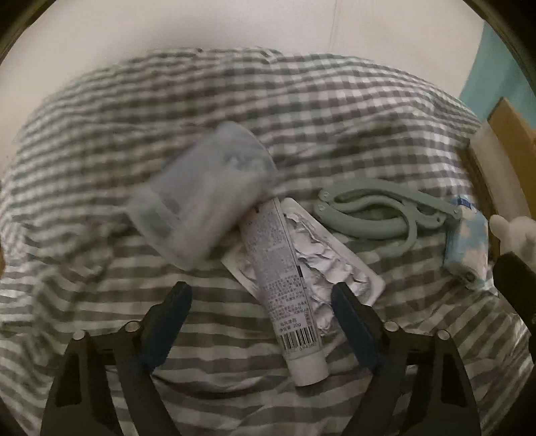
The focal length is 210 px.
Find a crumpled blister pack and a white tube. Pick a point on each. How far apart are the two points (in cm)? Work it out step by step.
Crumpled blister pack: at (322, 248), depth ≈ 13.0 cm
White tube: at (285, 285), depth ≈ 11.8 cm
Difference in the image plane ≈ 3.2 cm
Depth difference = 13.0 − 11.8 = 1.2 cm
Total distance = √(difference in the image plane² + depth difference²) = √(3.2² + 1.2²) = 3.4 cm
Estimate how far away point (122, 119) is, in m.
0.151
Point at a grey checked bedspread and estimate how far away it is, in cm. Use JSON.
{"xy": [101, 140], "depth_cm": 14.3}
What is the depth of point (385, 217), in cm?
14.5
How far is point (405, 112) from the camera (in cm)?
16.3
